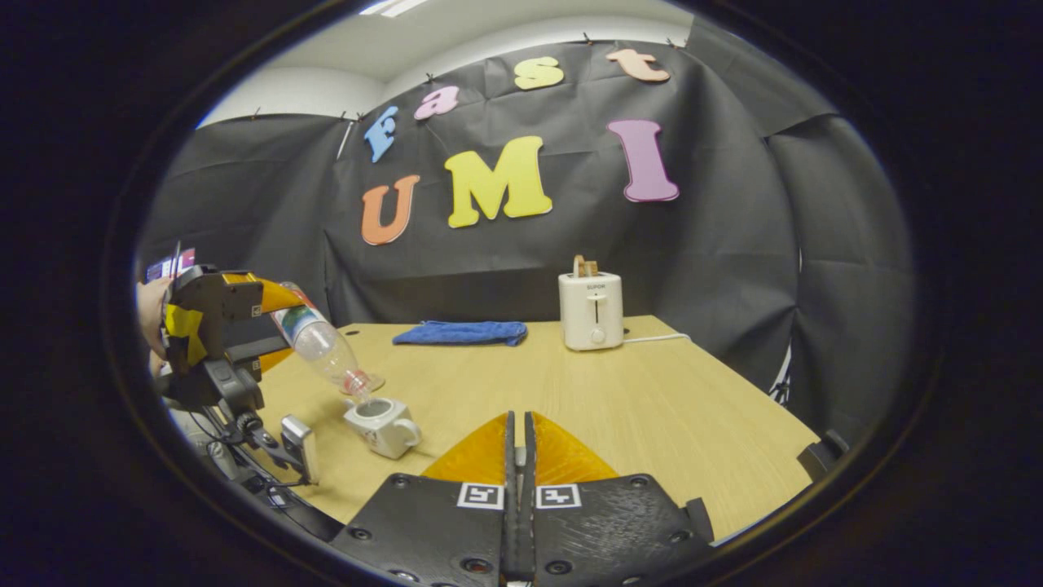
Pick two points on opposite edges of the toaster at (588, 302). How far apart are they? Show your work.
True span ~ 13.1 cm
Edges: (559, 304), (622, 301)
Span in pixels = sqrt((622 - 559)**2 + (304 - 301)**2) = 63 px
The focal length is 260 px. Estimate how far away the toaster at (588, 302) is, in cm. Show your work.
Depth = focal length * true span / span in pixels = 260 * 13.1 / 63 = 54.1 cm
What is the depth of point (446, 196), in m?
0.82
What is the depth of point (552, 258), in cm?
73.4
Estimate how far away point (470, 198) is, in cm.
79.4
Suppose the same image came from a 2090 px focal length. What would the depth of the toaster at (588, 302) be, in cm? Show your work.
Depth = focal length * true span / span in pixels = 2090 * 13.1 / 63 = 434.6 cm
